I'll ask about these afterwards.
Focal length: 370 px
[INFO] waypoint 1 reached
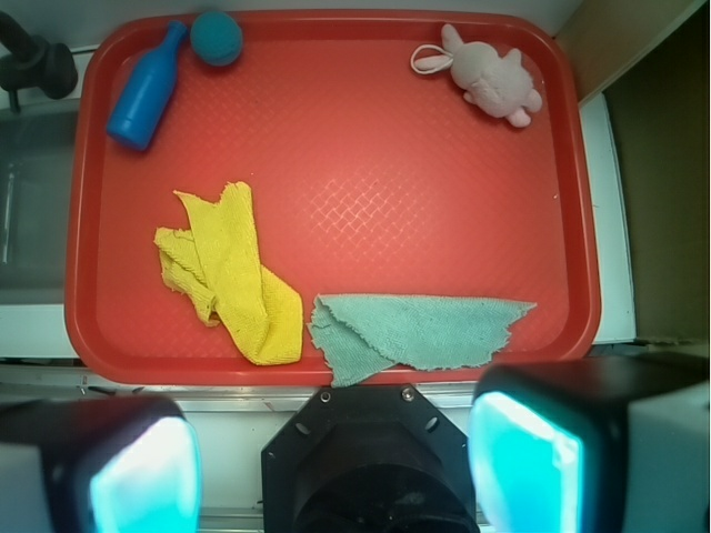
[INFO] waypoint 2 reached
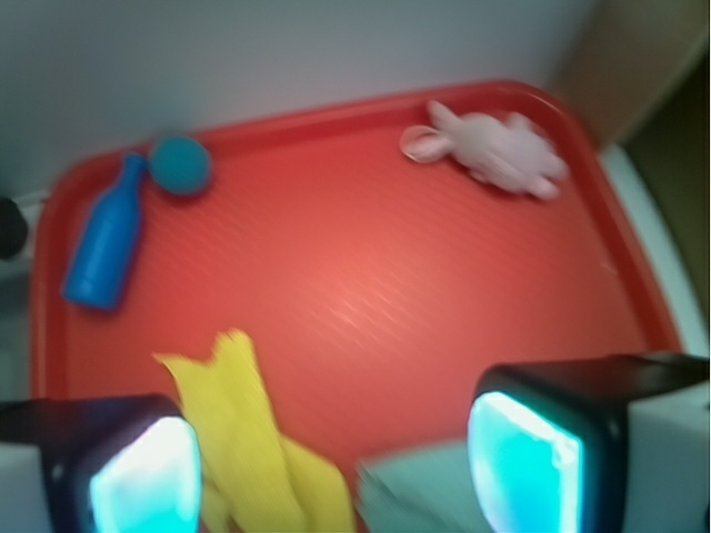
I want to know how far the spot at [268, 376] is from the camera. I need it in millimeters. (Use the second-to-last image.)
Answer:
283 mm from the camera.
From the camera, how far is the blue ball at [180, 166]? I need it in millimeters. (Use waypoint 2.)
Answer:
268 mm, roughly.
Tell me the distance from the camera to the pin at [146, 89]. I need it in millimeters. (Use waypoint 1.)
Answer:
294 mm, roughly.
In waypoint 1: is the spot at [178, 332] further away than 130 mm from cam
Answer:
Yes
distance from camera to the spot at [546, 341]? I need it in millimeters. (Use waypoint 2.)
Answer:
251 mm from the camera.
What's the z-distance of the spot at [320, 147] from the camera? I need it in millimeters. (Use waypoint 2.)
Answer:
It's roughly 296 mm from the lens.
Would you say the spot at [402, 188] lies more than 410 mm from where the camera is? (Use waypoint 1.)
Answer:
No
